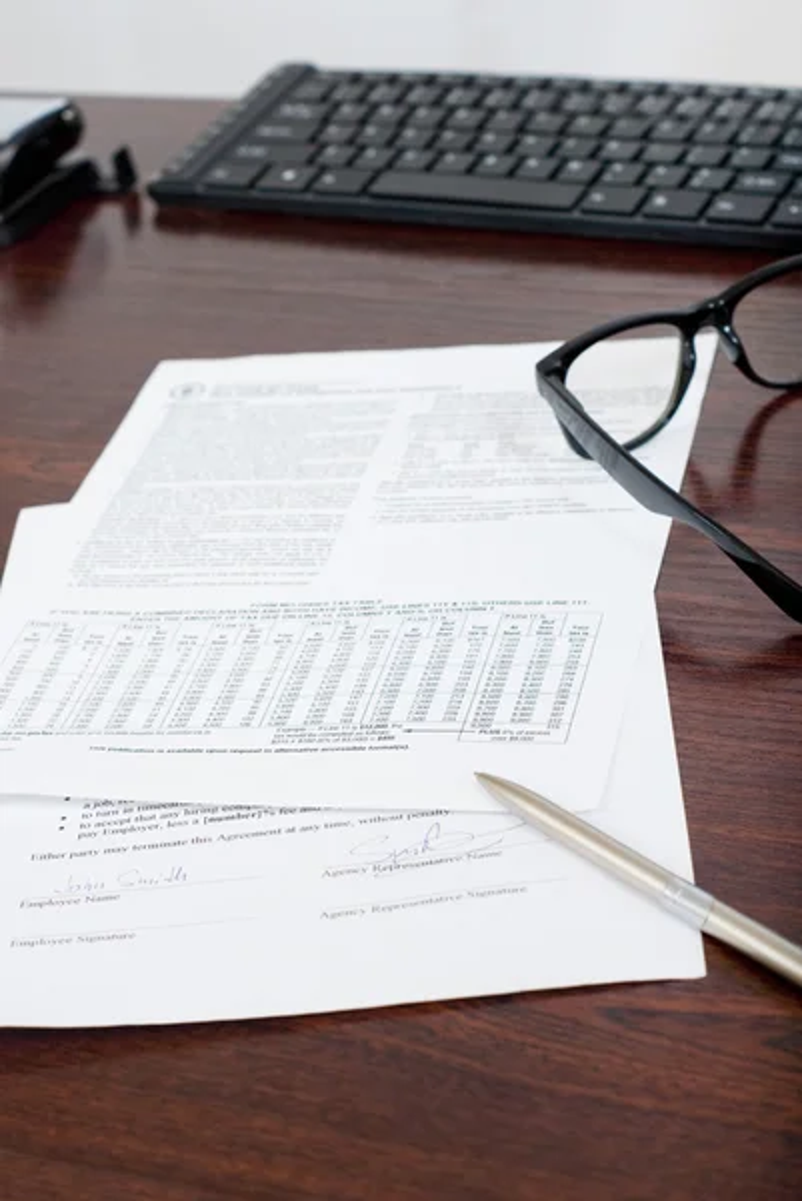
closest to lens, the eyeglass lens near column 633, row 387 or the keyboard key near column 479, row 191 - the eyeglass lens
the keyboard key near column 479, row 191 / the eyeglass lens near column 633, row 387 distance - 0.196 m
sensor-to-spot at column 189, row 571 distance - 0.887 m
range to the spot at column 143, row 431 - 0.990 m
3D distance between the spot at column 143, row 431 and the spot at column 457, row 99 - 0.301 m
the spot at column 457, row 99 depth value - 1.197 m
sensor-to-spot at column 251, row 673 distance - 0.826 m
